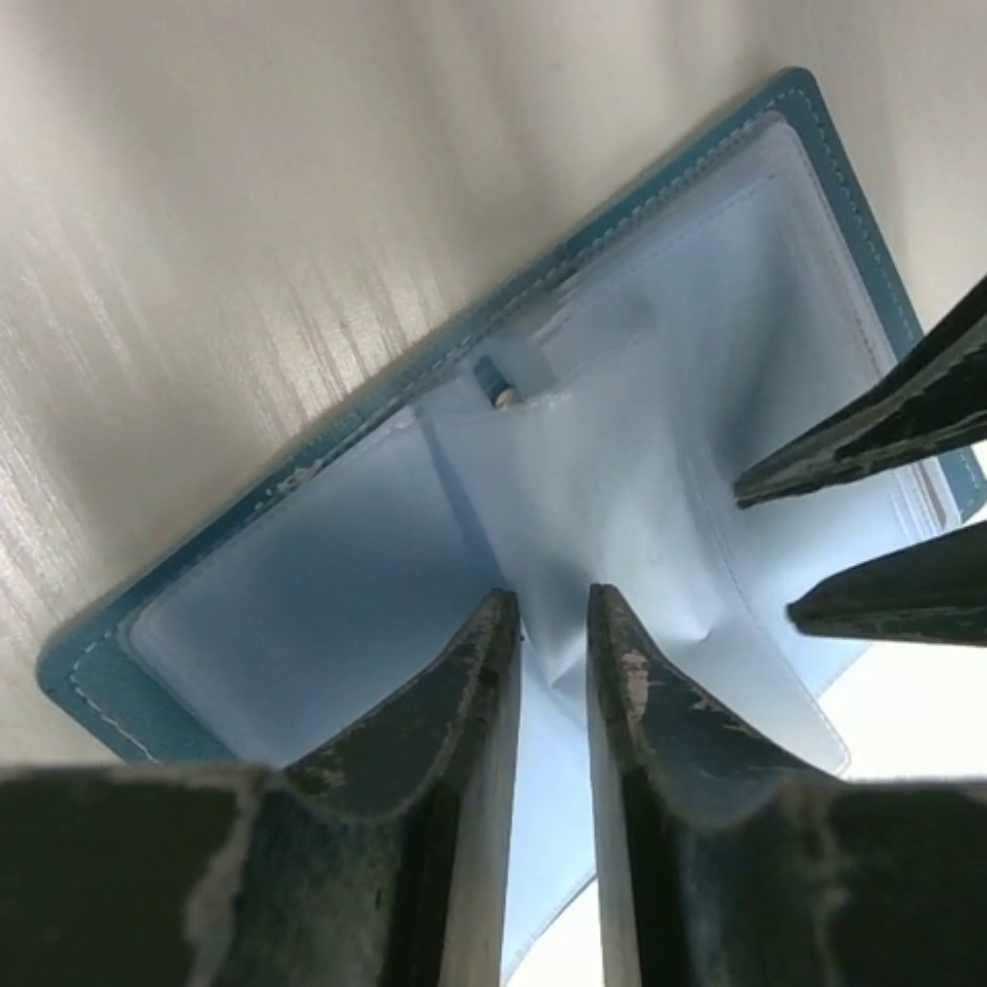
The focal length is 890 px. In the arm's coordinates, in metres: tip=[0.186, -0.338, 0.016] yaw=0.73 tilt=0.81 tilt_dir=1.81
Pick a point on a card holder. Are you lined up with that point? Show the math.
Card holder: at (531, 467)
Spot straight below the gripper: (533, 596)
Error right in the image ≈ -0.001 m
Error up in the image ≈ 0.023 m
Image right, in the arm's axes = (cos(yaw), sin(yaw)) = (cos(0.73), sin(0.73)) = (0.745, 0.667)
Image up, in the arm's axes = (-sin(yaw), cos(yaw)) = (-0.667, 0.745)
Move = error right × image right + error up × image up = -0.001 × (0.745, 0.667) + 0.023 × (-0.667, 0.745) = (-0.016, 0.016) m
New position = tip + move = (0.186, -0.338) + (-0.016, 0.016) = (0.170, -0.322) m
Distance to move = √((-0.016)² + 0.016²) = 0.023 m
Lined up (within 0.02 m)? 0.023 ≥ 0.02, so no
